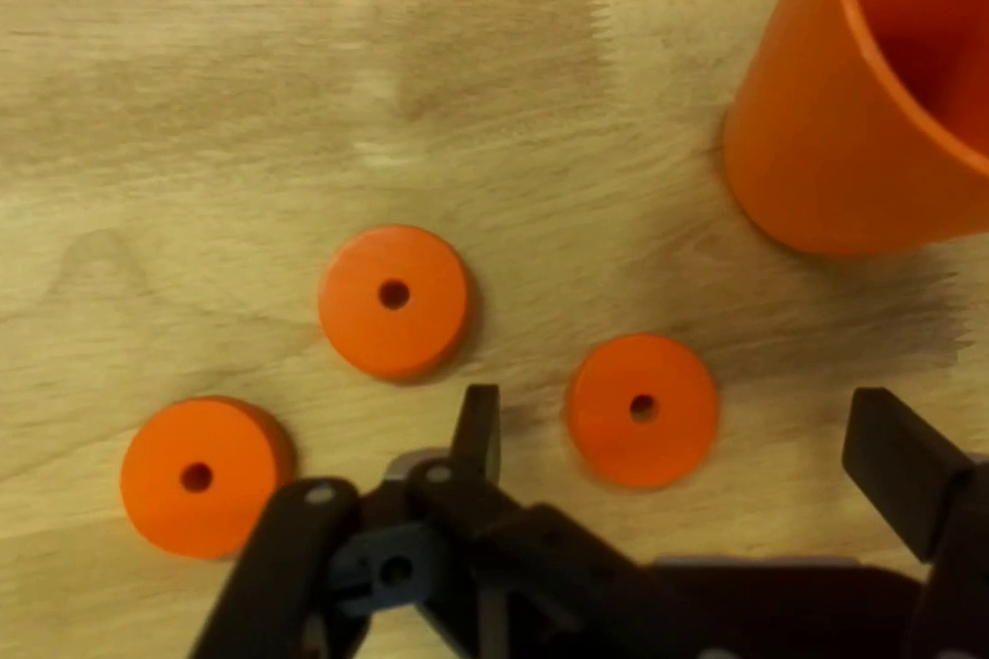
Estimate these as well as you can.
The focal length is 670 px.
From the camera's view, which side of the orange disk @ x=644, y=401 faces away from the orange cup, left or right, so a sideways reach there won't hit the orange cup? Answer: Left
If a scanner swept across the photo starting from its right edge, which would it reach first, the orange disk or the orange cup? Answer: The orange cup
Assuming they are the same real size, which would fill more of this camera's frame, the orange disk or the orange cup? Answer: The orange cup
